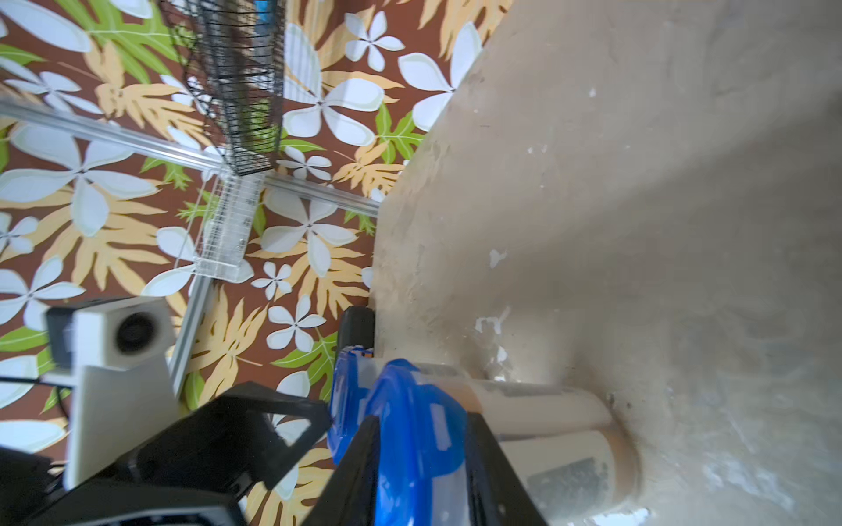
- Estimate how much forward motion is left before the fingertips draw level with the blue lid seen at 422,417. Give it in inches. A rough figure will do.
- 1 in
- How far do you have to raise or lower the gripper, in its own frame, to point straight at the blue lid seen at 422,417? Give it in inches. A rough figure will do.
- 1 in down
